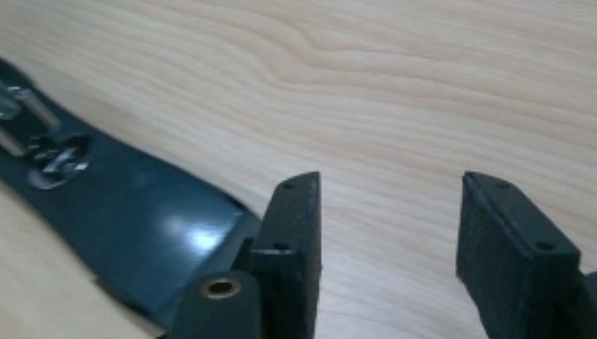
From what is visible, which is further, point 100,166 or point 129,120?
point 129,120

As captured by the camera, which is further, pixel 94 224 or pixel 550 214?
pixel 94 224

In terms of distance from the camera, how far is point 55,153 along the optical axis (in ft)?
0.650

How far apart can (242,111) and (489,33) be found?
0.388ft

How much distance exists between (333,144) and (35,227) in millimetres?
127

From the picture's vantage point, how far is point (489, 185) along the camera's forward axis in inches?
3.48

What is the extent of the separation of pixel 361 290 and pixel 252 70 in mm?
124

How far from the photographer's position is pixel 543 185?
15.9cm

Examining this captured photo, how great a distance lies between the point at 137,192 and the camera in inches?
7.18

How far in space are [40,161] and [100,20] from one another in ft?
0.402

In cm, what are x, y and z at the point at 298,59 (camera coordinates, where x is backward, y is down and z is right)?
(-22.8, -5.2, 0.1)

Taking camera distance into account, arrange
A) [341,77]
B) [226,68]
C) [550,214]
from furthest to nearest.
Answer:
[226,68] → [341,77] → [550,214]

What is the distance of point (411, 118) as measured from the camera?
7.53 inches

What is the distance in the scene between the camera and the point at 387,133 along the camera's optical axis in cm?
18.9

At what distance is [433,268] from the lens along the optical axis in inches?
5.98

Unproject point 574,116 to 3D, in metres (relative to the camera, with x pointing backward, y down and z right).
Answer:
(-0.172, -0.021, 0.107)

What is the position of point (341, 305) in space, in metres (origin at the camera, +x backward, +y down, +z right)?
(-0.153, 0.044, 0.014)

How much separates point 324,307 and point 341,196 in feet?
0.141

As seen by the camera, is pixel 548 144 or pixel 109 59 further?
pixel 109 59

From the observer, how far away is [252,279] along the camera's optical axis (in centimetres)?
7.1

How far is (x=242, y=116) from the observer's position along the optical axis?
0.215 metres

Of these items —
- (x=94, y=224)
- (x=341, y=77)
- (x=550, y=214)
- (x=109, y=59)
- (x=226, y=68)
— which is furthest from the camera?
(x=109, y=59)
